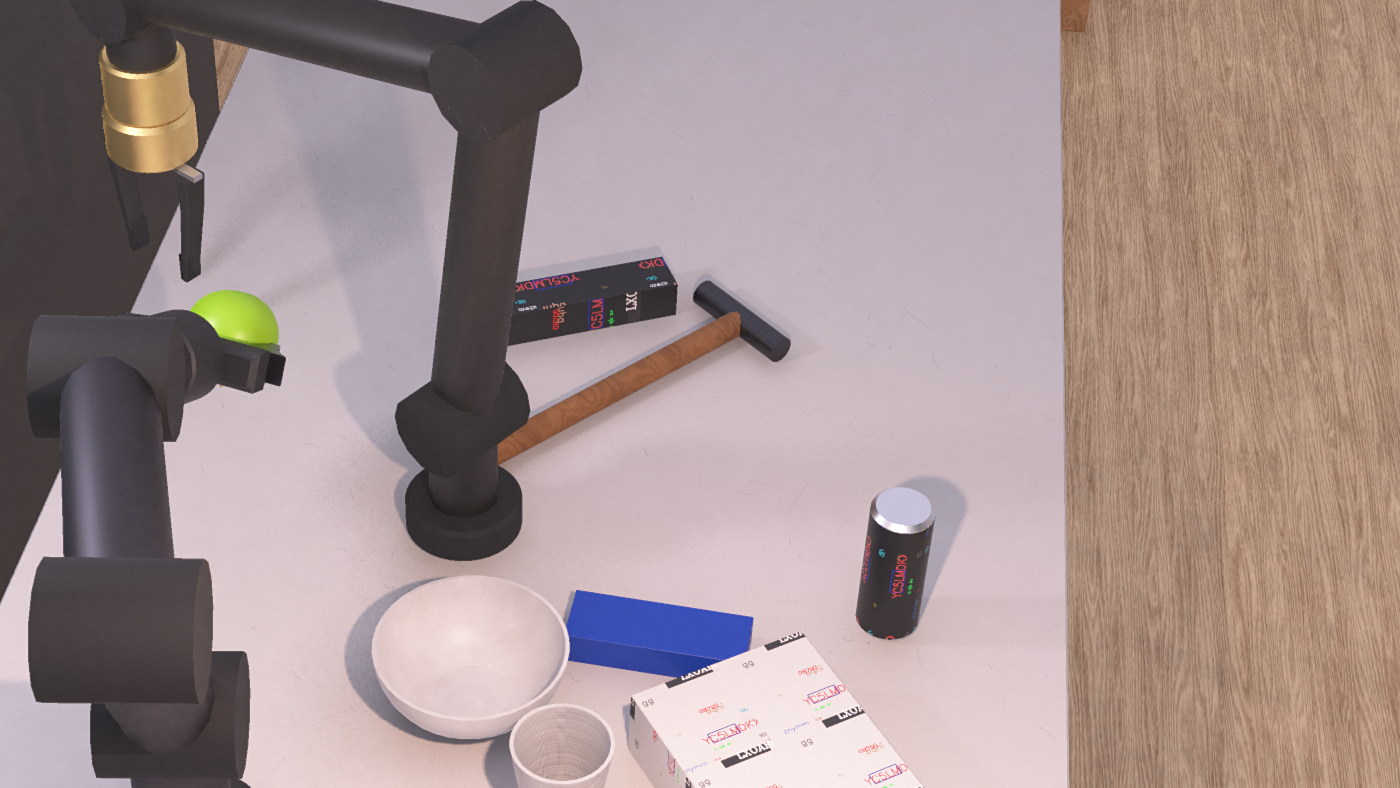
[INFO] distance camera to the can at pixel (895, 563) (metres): 2.0
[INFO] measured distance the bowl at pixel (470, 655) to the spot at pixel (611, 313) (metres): 0.4
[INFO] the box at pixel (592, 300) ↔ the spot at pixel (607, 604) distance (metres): 0.4
